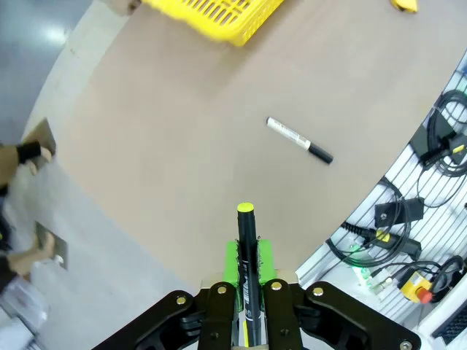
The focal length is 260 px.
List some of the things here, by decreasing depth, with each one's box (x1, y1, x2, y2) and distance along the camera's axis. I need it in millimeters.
1. clear plastic container: [0, 276, 50, 333]; 1853 mm
2. yellow object: [376, 230, 390, 243]; 582 mm
3. yellow object: [401, 272, 432, 303]; 562 mm
4. white black marker: [266, 117, 333, 164]; 453 mm

